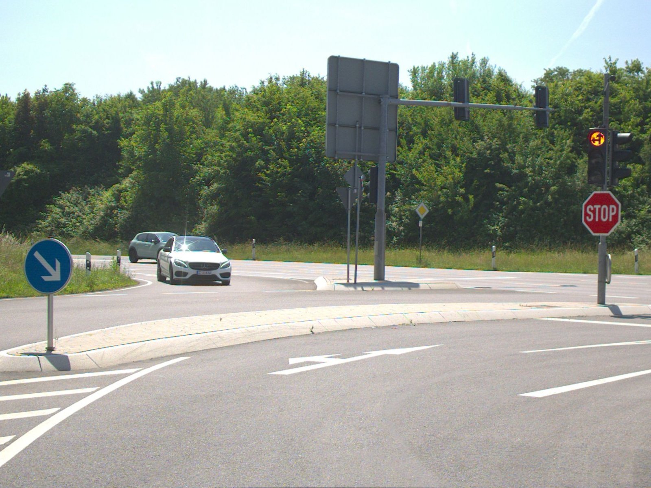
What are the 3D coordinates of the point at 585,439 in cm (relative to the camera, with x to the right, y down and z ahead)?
(186, 139, 999)

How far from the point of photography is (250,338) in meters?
18.6

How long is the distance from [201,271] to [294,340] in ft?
75.4

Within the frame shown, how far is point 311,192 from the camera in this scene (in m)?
79.3

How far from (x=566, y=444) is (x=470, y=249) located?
64.1 meters

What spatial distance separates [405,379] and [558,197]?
60.3m

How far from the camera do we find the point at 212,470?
8507 mm

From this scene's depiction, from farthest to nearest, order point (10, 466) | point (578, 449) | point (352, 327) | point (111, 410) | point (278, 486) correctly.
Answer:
point (352, 327) → point (111, 410) → point (578, 449) → point (10, 466) → point (278, 486)

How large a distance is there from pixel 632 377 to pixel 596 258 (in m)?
45.5

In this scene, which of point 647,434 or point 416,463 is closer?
point 416,463

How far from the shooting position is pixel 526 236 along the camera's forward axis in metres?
73.6

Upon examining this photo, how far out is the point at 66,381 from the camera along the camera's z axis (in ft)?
44.7

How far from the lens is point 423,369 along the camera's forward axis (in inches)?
597

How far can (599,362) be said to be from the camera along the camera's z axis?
16.1 metres

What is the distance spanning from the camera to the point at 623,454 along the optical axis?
30.7ft

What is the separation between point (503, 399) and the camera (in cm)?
1233

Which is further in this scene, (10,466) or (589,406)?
(589,406)

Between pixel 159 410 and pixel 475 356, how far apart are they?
6258 millimetres

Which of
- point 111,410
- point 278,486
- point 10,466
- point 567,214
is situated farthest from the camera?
point 567,214

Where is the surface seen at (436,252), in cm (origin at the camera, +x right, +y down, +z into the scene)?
(502, 40, 6301)

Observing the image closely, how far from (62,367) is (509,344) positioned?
22.3 feet

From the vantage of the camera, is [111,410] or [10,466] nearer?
[10,466]

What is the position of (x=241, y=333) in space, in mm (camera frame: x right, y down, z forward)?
(-1111, 1183, 18472)
